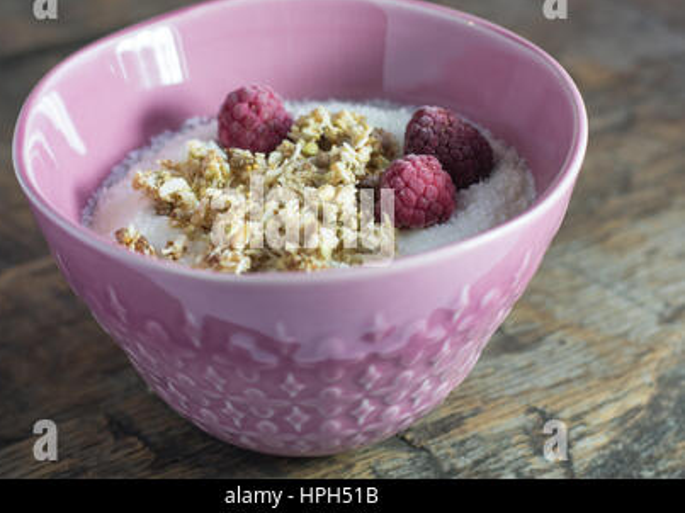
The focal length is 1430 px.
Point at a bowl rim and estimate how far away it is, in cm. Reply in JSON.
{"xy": [328, 272], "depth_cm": 27.9}
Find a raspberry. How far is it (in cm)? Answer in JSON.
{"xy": [449, 145], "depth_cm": 34.6}
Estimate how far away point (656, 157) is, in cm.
44.4
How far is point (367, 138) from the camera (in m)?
0.352
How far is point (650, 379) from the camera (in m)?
0.364
